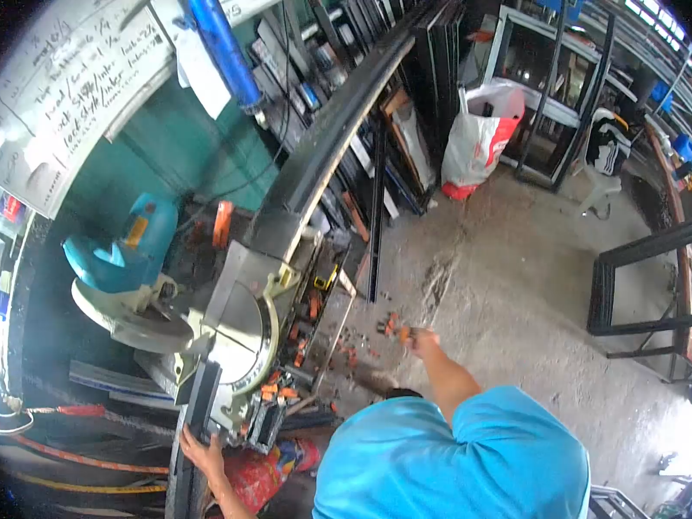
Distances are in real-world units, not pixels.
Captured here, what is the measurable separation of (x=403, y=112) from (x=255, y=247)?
1.074 m

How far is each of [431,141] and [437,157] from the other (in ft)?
0.360

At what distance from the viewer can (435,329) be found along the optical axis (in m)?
1.339

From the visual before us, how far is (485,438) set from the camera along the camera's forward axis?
18.3 cm

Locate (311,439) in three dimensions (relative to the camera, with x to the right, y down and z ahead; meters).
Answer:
(-0.191, 0.933, 1.148)

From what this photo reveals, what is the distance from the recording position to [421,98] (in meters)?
1.400

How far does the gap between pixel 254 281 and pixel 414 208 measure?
1.139 m

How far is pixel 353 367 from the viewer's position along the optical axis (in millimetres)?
1334

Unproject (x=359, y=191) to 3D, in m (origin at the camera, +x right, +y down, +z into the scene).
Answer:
(0.070, -0.355, 1.357)

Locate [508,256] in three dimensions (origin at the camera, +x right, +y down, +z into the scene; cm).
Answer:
(98.0, -3.4, 139.3)

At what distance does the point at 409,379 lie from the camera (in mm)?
1248

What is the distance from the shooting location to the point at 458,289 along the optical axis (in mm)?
1403

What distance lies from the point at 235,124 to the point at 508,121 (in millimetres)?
1191

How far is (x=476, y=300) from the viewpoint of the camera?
1358 mm

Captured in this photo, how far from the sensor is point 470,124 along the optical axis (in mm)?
972

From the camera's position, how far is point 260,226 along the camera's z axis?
683mm

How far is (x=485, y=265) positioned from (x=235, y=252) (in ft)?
4.445

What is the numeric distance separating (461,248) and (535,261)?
50.8 cm
